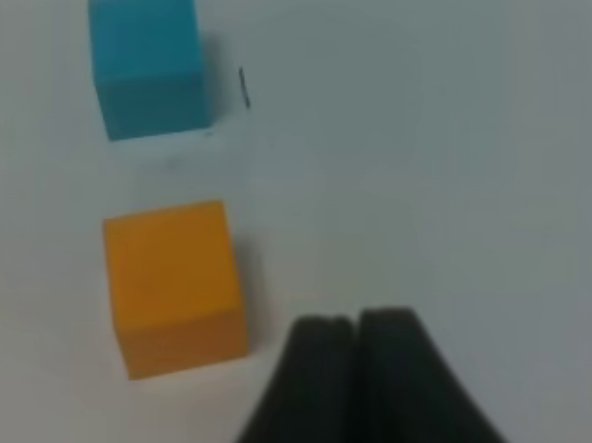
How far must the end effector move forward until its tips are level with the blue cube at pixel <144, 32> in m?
0.290 m
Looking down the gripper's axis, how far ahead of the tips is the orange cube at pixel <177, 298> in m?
0.197 m
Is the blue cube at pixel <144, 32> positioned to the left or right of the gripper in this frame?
left
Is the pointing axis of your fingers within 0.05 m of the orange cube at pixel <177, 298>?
no
